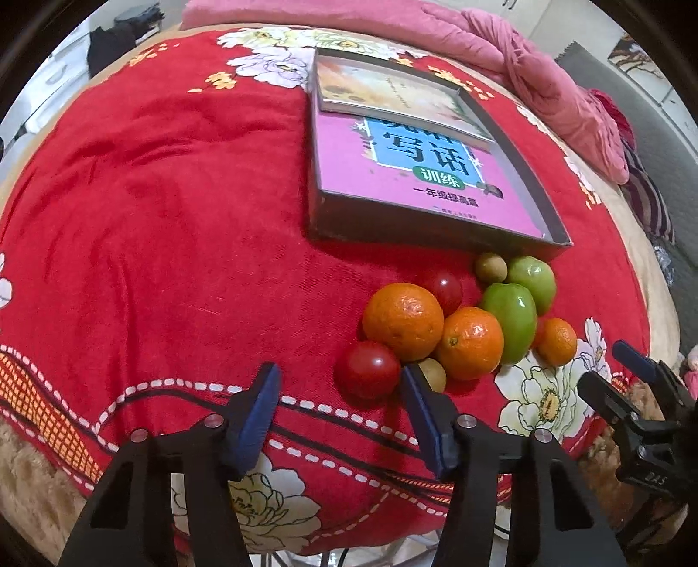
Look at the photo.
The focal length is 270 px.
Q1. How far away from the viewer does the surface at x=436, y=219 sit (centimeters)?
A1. approx. 14.0 cm

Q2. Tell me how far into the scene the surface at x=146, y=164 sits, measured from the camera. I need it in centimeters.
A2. approx. 15.5 cm

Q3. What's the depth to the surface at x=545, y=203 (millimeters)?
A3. approx. 198 mm

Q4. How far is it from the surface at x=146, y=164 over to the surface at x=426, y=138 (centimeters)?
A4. approx. 25.6 cm

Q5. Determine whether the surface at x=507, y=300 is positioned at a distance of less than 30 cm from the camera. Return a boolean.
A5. true

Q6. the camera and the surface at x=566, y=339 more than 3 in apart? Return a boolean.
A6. true

